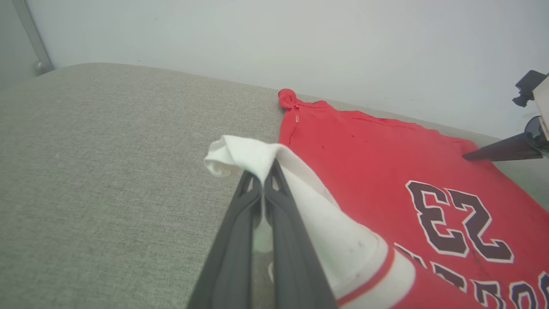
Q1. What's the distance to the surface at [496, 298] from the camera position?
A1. about 151 mm

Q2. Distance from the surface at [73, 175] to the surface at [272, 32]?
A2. about 474 mm

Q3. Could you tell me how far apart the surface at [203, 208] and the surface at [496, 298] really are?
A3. about 245 mm

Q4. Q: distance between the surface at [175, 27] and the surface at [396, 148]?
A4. about 553 mm

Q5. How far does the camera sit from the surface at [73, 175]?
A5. about 172 mm

